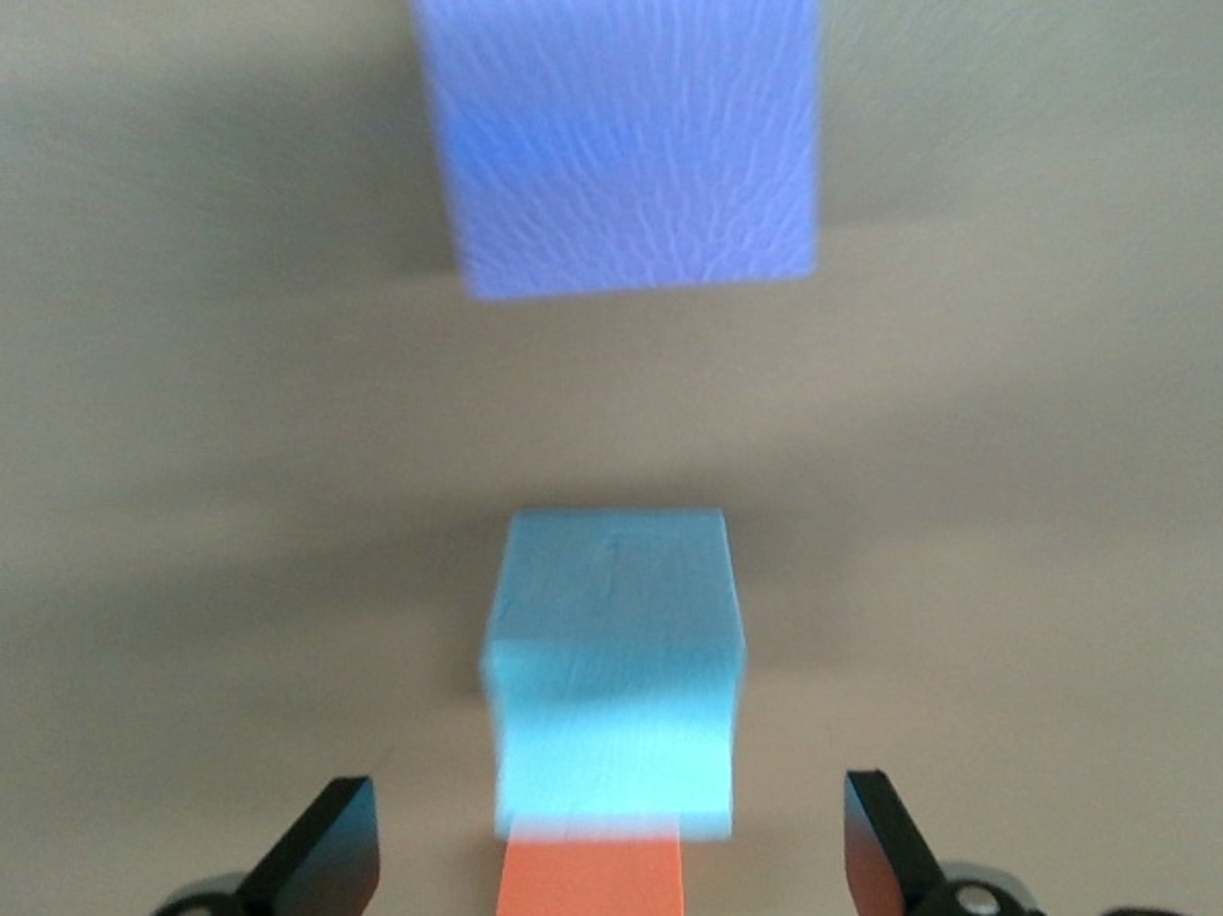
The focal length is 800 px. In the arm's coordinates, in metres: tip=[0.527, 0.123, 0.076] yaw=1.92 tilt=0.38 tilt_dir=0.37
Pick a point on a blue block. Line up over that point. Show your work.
Blue block: pixel (614, 682)
Where the gripper would land: (614, 714)
Error right in the picture ~ 0.001 m
Error up in the picture ~ 0.008 m
Picture right, in the arm's axes = (cos(yaw), sin(yaw)) = (cos(1.92), sin(1.92)) = (-0.342, 0.940)
Picture up, in the arm's axes = (-sin(yaw), cos(yaw)) = (-0.940, -0.342)
Move = error right * picture right + error up * picture up = 0.001 * (-0.342, 0.940) + 0.008 * (-0.940, -0.342) = (-0.008, -0.002) m
Target = tip + move = (0.527, 0.123) + (-0.008, -0.002) = (0.519, 0.121) m
Length of the move = sqrt((-0.008)**2 + (-0.002)**2) = 0.008 m
Lined up before the move (within 0.02 m)? 0.008 < 0.02, so yes
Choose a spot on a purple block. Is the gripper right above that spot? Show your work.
Purple block: pixel (620, 145)
Where the gripper would land: (614, 714)
Error right in the picture ~ 0.005 m
Error up in the picture ~ 0.119 m
Picture right, in the arm's axes = (cos(yaw), sin(yaw)) = (cos(1.92), sin(1.92)) = (-0.342, 0.940)
Picture up, in the arm's axes = (-sin(yaw), cos(yaw)) = (-0.940, -0.342)
Move = error right * picture right + error up * picture up = 0.005 * (-0.342, 0.940) + 0.119 * (-0.940, -0.342) = (-0.114, -0.036) m
Target = tip + move = (0.527, 0.123) + (-0.114, -0.036) = (0.413, 0.087) m
Length of the move = sqrt((-0.114)**2 + (-0.036)**2) = 0.120 m
Lined up (within 0.02 m)? 0.120 >= 0.02, so no
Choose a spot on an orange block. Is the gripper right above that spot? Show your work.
Orange block: pixel (593, 914)
Where the gripper would land: (614, 714)
Error right in the picture ~ -0.012 m
Error up in the picture ~ -0.117 m
Picture right, in the arm's axes = (cos(yaw), sin(yaw)) = (cos(1.92), sin(1.92)) = (-0.342, 0.940)
Picture up, in the arm's axes = (-sin(yaw), cos(yaw)) = (-0.940, -0.342)
Move = error right * picture right + error up * picture up = -0.012 * (-0.342, 0.940) + (-0.117) * (-0.940, -0.342) = (0.114, 0.029) m
Target = tip + move = (0.527, 0.123) + (0.114, 0.029) = (0.641, 0.152) m
Length of the move = sqrt(0.114**2 + 0.029**2) = 0.118 m
Lined up (within 0.02 m)? 0.118 >= 0.02, so no
